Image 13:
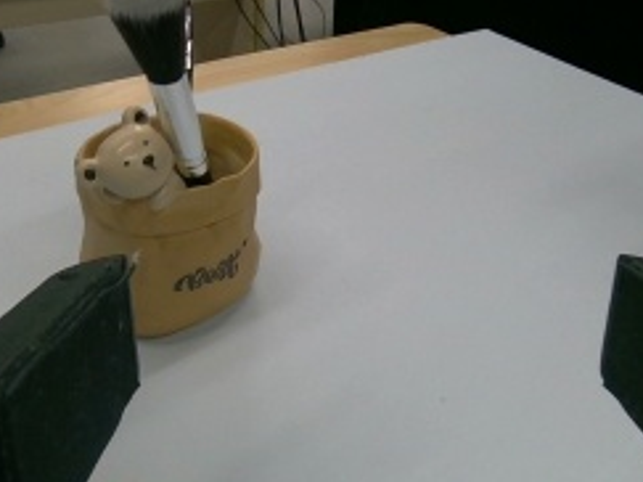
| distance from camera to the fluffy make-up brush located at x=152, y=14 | 0.169m |
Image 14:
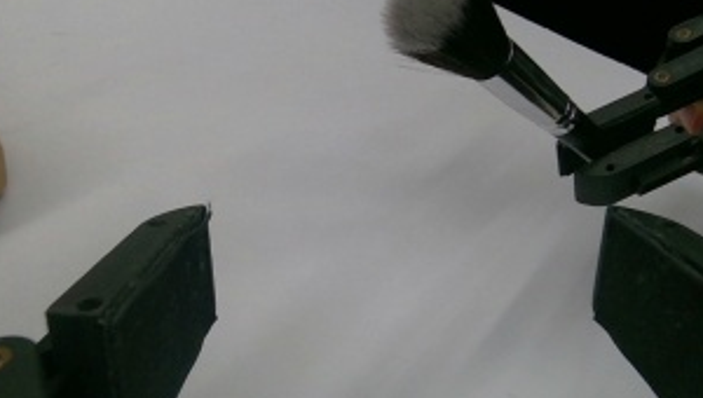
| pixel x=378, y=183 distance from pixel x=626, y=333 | 0.201m |
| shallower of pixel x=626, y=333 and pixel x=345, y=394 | Pixel x=626, y=333 |
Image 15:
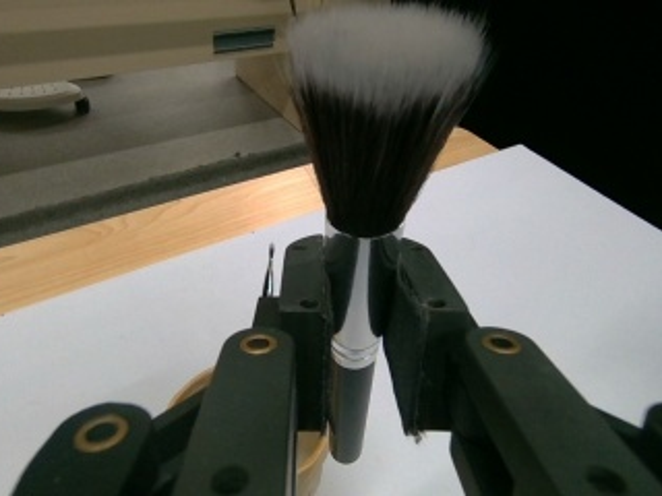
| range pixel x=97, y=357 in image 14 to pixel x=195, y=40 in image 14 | 0.327m |
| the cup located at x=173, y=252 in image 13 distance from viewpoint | 0.235m |
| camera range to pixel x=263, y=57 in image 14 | 0.357m |
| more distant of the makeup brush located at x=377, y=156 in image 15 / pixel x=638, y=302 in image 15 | Pixel x=638, y=302 in image 15 |
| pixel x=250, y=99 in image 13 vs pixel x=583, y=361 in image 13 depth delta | 0.188m |
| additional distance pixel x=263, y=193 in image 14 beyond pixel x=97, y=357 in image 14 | 0.195m |
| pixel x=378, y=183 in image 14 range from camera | 0.282m |
